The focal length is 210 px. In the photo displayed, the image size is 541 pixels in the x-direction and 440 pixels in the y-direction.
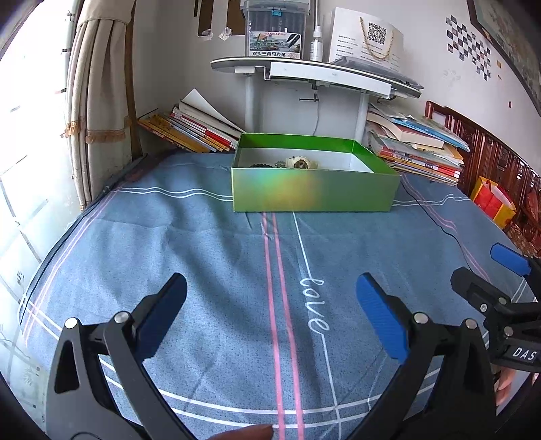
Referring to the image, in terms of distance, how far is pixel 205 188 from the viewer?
14.44 inches

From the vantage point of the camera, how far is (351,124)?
24.45 inches

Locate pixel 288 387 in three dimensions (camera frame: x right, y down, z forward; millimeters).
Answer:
(14, 137, 123)

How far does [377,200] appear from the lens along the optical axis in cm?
31.6

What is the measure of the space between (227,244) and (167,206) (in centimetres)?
14.1

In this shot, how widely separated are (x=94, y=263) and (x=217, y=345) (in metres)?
0.21

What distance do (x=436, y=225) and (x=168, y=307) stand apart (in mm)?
430

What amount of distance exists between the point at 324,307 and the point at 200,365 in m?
0.13

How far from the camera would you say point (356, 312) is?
182 mm

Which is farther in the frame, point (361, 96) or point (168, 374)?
point (361, 96)

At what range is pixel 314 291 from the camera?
204 millimetres

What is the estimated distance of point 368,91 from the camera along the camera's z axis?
1.109ft

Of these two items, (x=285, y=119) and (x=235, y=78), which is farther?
(x=285, y=119)

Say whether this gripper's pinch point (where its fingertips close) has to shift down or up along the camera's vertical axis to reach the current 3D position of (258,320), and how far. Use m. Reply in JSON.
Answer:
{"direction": "down", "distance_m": 0.063}

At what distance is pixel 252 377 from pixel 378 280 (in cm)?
17.5

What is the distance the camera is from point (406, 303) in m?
0.18

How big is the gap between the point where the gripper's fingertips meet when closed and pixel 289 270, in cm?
10.4

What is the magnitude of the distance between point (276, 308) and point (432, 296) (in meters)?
0.20

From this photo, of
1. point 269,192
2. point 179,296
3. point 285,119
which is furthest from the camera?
point 285,119

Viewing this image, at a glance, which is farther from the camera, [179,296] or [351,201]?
[351,201]

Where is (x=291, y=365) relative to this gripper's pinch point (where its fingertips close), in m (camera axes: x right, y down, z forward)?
(0.018, 0.090, 0.008)

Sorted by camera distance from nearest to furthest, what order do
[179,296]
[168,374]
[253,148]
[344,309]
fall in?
[179,296] < [168,374] < [344,309] < [253,148]

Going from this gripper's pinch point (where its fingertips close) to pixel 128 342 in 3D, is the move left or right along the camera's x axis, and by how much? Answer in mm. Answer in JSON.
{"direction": "left", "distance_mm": 51}

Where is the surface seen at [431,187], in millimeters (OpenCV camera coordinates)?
(431, -74, 430)

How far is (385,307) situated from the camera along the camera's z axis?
7.5 cm

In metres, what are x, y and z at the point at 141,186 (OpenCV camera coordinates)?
(-0.267, -0.059, 0.372)

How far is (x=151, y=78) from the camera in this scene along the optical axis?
44.4 cm
